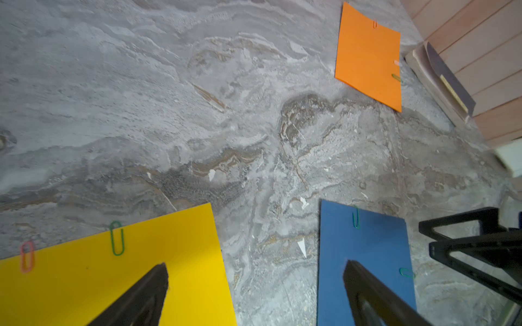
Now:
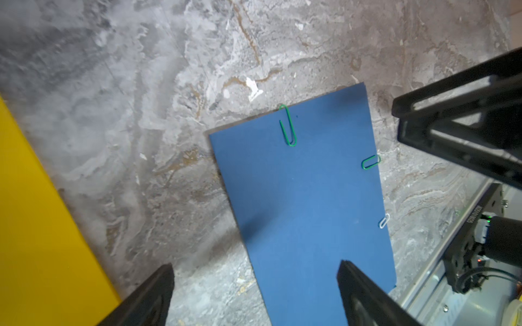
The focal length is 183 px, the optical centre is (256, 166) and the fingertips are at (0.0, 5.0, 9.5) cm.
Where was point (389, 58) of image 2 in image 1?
[385, 180]
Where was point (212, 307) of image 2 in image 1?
out of view
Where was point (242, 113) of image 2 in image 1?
[298, 215]
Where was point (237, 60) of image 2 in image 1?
[296, 189]
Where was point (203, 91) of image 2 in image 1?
[280, 204]
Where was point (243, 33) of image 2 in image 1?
[298, 176]
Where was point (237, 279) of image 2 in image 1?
out of view
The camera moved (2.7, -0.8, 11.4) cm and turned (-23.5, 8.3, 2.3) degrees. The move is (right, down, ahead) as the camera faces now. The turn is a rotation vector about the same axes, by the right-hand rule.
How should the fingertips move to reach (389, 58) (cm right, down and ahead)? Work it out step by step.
In image 1: (385, 180)
Lens distortion: small, but non-square pixels can throw off triangulation
Depth ≈ 17.8 cm
Right of the camera ≈ 12.9 cm
Down from the camera ≈ -9.9 cm
Offset = (right, down, depth) - fingertips = (12.9, -9.9, 17.8) - (0.0, 5.0, 9.5) = (12.9, -14.9, 8.3) cm
Would the fingertips close on that exact spot? no
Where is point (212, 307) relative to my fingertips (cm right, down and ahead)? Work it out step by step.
In image 1: out of view, so can't triangulate
Depth ≈ 11.8 cm
Right of the camera ≈ -2.8 cm
Down from the camera ≈ 8.5 cm
Offset = (right, down, depth) - fingertips = (-2.8, 8.5, 11.8) - (0.0, 5.0, 9.5) = (-2.8, 3.5, 2.3) cm
Would the fingertips close on that exact spot? no
